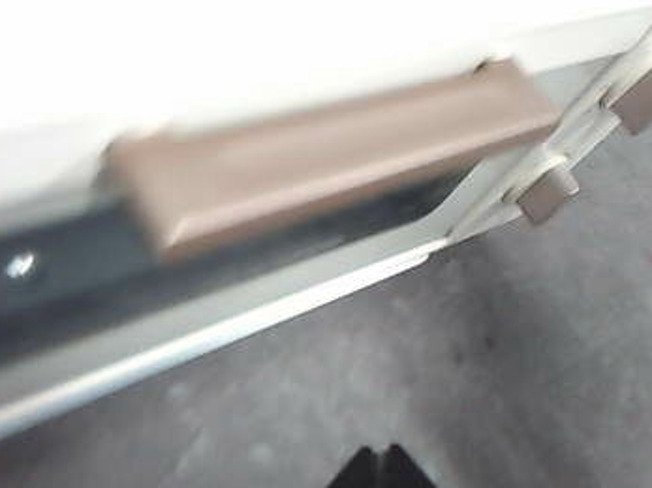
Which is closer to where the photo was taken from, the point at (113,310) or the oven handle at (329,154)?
The oven handle at (329,154).
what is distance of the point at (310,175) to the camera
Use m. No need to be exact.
0.20 m.
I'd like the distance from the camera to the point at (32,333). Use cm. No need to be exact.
26 cm.
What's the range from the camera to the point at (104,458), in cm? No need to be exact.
35 cm.
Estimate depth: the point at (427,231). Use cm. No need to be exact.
41 cm.
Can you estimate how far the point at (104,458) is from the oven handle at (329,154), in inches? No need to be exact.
8 in.
